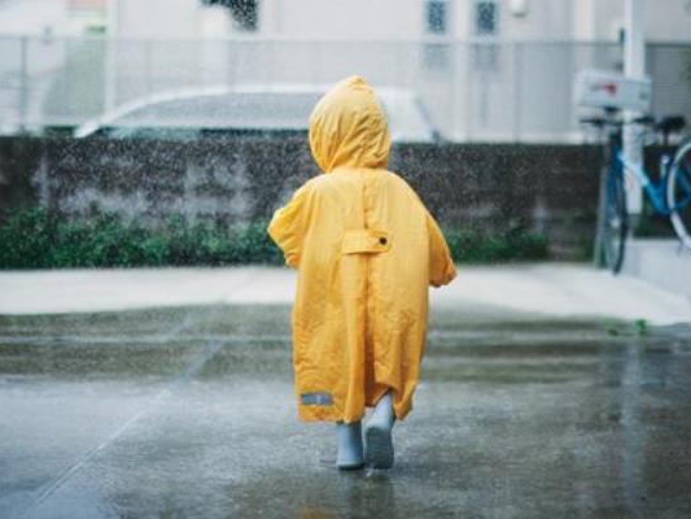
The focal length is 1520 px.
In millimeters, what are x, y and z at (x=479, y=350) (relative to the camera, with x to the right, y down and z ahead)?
(696, 477, 7938)

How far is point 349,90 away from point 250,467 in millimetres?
1336

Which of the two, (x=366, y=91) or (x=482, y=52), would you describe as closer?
(x=366, y=91)

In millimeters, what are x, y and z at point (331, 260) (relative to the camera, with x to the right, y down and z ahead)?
(-47, 2, 5059)

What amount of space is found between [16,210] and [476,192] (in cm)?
393

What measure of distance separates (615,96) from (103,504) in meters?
8.02

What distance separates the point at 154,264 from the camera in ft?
40.1

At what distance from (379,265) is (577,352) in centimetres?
308

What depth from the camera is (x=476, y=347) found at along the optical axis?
8.08 meters

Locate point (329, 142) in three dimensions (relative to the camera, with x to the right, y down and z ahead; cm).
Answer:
(-5, -40, 519)

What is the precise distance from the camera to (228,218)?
13.0 metres

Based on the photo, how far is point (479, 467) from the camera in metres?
5.25

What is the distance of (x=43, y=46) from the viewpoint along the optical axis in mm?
13819

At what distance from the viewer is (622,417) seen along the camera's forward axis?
6.11 metres

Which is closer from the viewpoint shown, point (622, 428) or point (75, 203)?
point (622, 428)

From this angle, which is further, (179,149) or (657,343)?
(179,149)

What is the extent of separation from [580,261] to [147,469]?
8.26 meters

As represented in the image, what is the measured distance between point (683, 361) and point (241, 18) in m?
7.77

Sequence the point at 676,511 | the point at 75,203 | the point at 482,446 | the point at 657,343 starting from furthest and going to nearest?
the point at 75,203, the point at 657,343, the point at 482,446, the point at 676,511

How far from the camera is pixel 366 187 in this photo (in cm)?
511

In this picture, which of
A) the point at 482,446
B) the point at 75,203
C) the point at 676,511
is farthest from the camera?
the point at 75,203

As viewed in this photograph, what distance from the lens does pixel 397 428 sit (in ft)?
19.4

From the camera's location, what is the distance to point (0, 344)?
8.08 meters
